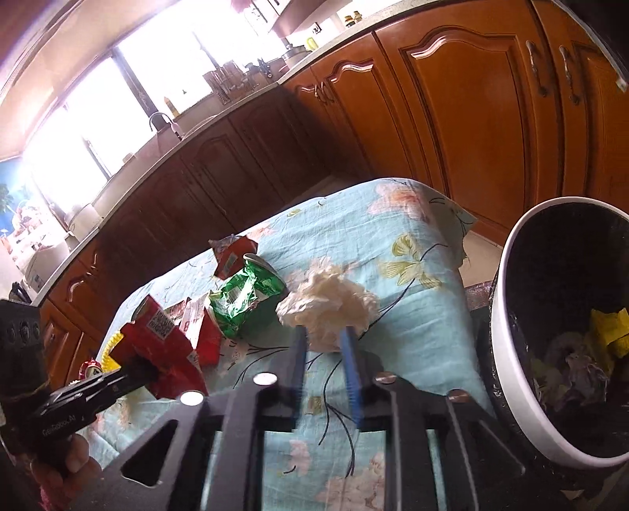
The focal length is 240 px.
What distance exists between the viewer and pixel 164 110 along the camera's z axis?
3.904 ft

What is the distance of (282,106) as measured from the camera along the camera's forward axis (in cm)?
111.5

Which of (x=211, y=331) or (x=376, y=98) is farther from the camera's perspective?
(x=376, y=98)

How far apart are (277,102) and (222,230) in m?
0.812

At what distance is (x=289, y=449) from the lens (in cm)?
12.5

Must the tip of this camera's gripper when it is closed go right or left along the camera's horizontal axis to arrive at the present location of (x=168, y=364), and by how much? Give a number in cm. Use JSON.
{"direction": "left", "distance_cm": 9.8}

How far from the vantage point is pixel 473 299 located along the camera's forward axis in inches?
14.67

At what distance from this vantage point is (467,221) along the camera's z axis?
33.4 cm

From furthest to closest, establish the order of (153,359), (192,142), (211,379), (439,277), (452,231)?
1. (192,142)
2. (452,231)
3. (211,379)
4. (439,277)
5. (153,359)

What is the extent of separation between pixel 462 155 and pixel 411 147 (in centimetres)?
19.9

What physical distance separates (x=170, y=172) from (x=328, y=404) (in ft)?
4.567

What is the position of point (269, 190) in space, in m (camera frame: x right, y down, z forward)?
(-0.298, -0.464, 1.351)

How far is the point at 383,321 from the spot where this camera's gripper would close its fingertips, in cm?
5.3

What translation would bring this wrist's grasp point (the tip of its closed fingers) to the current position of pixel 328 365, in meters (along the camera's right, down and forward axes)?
(0.005, 0.029, 0.028)

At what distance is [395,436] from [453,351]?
8.9 centimetres

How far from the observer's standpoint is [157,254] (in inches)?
48.96

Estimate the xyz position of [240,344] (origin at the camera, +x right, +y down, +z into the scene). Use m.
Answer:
(-0.075, 0.071, 0.213)

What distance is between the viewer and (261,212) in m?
1.396

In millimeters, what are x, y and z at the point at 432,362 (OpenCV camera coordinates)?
(65, 54, 123)

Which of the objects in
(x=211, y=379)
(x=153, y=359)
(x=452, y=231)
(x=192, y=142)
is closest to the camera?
(x=153, y=359)

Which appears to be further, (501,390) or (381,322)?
(381,322)

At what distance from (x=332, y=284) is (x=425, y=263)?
0.269 feet

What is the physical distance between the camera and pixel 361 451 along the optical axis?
0.108 m

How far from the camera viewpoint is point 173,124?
1.204 meters

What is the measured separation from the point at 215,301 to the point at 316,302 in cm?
13.1

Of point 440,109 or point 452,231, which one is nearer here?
point 452,231

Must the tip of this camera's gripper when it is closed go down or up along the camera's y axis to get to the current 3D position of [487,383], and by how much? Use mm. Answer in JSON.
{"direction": "down", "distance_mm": 27}
